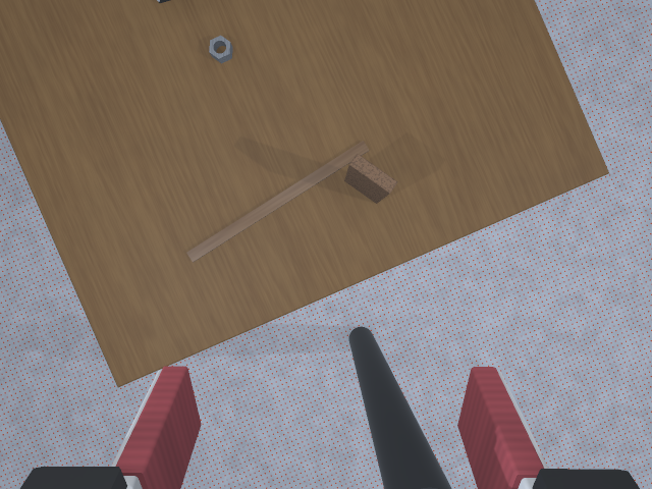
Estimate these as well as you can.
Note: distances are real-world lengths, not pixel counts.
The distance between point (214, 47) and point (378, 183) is 28.7 cm.
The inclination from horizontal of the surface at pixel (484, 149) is 0 deg.
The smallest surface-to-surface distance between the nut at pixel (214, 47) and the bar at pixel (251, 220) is 17.9 cm.
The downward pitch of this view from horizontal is 90 deg.
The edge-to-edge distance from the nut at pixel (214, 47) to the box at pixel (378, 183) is 21.1 cm.
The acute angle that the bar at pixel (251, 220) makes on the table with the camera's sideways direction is 32 deg.
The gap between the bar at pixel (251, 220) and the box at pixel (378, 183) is 1.1 cm.
